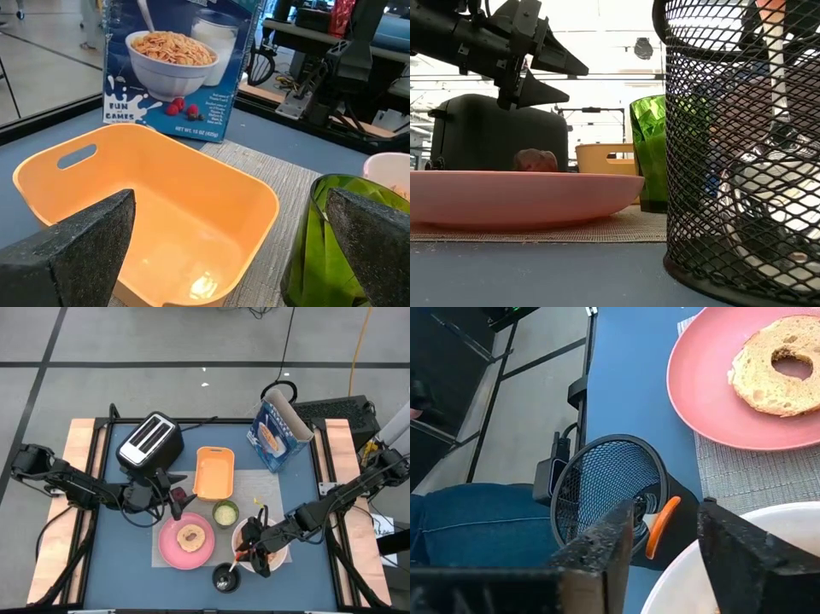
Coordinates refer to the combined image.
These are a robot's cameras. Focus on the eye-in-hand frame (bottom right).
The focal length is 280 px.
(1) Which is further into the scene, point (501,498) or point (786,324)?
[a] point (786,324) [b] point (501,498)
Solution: [b] point (501,498)
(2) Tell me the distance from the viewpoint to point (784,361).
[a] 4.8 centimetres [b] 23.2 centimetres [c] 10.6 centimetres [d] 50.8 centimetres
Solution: [b] 23.2 centimetres
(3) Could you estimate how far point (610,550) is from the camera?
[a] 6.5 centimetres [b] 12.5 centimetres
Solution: [a] 6.5 centimetres
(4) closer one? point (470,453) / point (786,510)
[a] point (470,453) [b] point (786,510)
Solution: [b] point (786,510)
